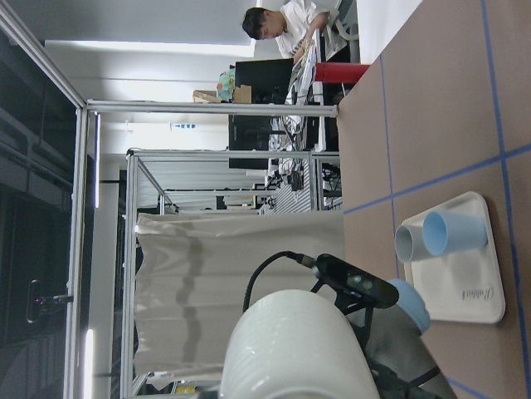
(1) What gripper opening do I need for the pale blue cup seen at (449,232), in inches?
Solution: 2.6 inches
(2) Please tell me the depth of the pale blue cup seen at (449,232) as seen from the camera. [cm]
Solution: 63.3 centimetres
